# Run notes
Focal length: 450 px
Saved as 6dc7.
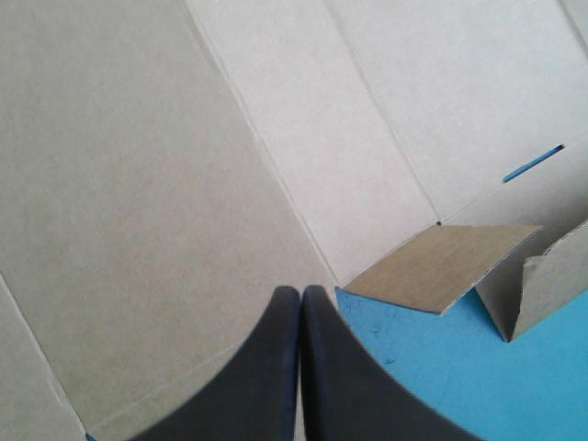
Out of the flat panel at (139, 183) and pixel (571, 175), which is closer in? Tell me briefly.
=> The flat panel at (139, 183) is nearer.
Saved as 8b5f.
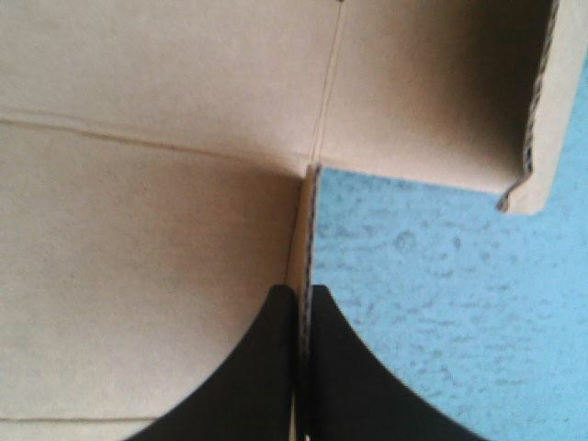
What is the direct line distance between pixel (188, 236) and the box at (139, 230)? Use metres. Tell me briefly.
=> It's about 0.016 metres.
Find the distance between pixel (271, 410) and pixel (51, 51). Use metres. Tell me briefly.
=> approx 0.123 metres
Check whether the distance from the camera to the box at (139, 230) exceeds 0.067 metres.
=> yes
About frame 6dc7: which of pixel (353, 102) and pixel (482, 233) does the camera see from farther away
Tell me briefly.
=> Farther: pixel (353, 102)
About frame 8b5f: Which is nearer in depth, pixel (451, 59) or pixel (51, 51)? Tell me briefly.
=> Pixel (51, 51), it seems.
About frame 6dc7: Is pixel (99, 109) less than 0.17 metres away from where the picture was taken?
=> no
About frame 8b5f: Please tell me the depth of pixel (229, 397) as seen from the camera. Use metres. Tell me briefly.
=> Depth: 0.071 metres.
